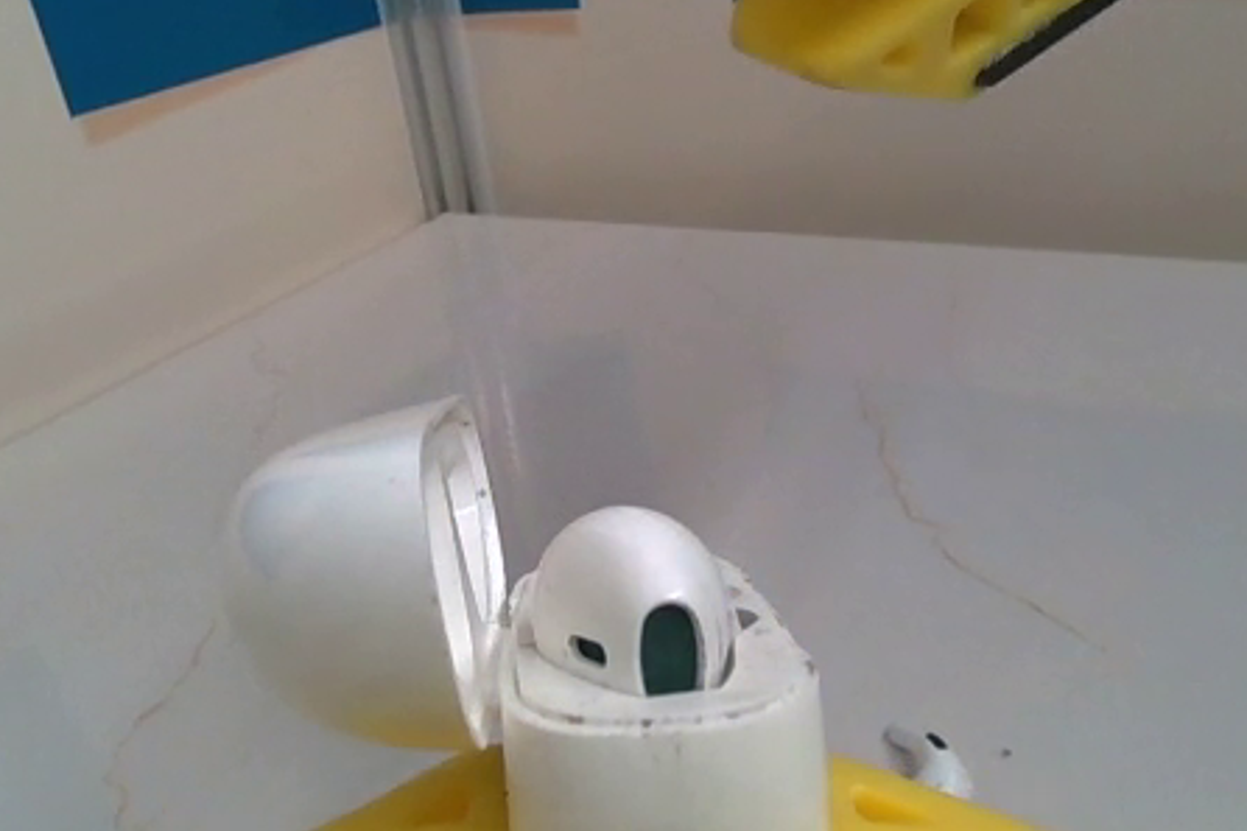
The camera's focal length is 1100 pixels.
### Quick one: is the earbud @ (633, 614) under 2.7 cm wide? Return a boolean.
True

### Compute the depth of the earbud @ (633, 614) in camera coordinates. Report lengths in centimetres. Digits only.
6.8

